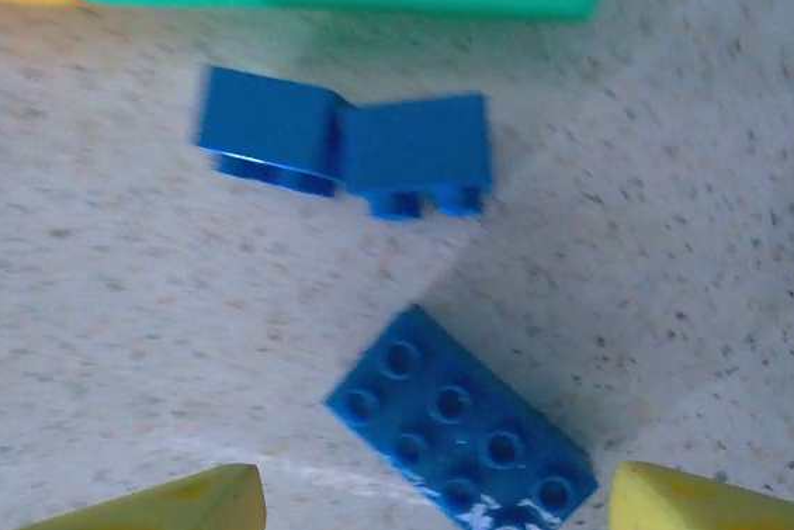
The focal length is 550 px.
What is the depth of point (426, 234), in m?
0.15
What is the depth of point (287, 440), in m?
0.16
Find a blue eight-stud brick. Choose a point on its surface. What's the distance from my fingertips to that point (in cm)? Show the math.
Where the fingertips would meet: pixel (434, 491), depth ≈ 9.3 cm
Blue eight-stud brick: pixel (460, 436), depth ≈ 13.4 cm
Forward = object depth − fingertip depth = 13.4 − 9.3 = 4.1 cm
Right of the fingertips ≈ 0.7 cm
Down from the fingertips ≈ 0.2 cm
Straight-line distance = √(forward² + right² + down²) = √(4.1² + 0.7² + 0.2²) = 4.2 cm
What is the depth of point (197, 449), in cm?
16.8
